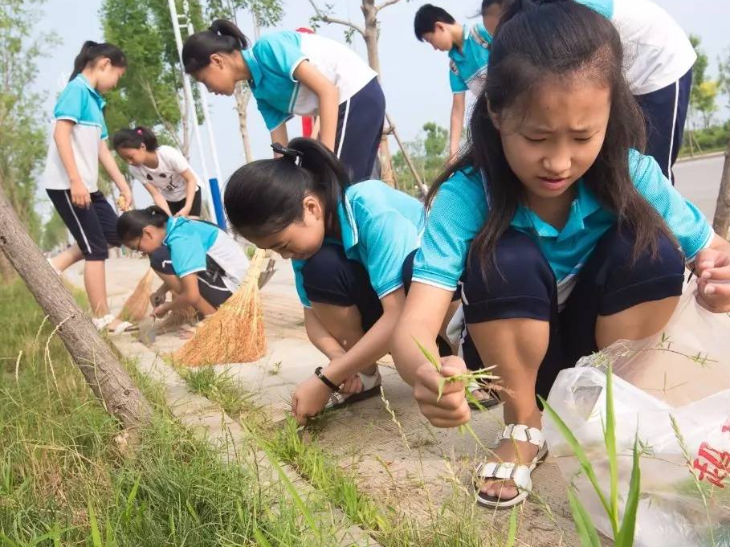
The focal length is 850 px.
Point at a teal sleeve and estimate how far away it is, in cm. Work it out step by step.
Position in the image: (450, 231)
Edge pixels: (432, 284), (470, 177)
Size in pixels = √((470 - 432)² + (284 - 177)²) = 114 px
Actual size ≈ 16.4 cm
Distance from the camera = focal length · actual size / size in pixels = 850 · 16.4 / 114 = 122.3 cm
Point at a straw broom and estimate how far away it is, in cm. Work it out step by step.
Position in the image: (231, 326)
Edge pixels: (197, 366), (267, 255)
Size in pixels = √((267 - 197)² + (366 - 255)²) = 131 px
Actual size ≈ 37.1 cm
Distance from the camera = focal length · actual size / size in pixels = 850 · 37.1 / 131 = 240.7 cm
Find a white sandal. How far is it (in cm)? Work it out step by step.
Position in the image: (510, 467)
Edge pixels: (487, 506), (535, 427)
Size in pixels = √((535 - 487)² + (506 - 427)²) = 92 px
Actual size ≈ 12.7 cm
Distance from the camera = focal length · actual size / size in pixels = 850 · 12.7 / 92 = 117.3 cm
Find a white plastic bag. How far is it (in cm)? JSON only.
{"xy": [725, 437], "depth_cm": 99.1}
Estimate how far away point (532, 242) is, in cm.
123.1
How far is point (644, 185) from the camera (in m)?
1.231
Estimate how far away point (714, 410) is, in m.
1.013
